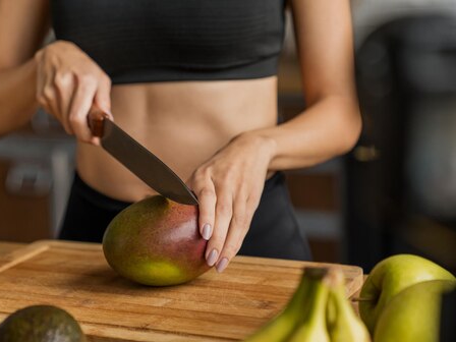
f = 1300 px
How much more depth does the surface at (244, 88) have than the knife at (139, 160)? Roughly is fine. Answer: 1 ft.
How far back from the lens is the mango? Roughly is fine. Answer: 4 ft.
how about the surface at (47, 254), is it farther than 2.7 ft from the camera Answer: Yes.
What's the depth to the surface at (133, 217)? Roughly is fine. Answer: 4 ft.
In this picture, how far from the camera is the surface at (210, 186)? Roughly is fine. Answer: 4 ft.
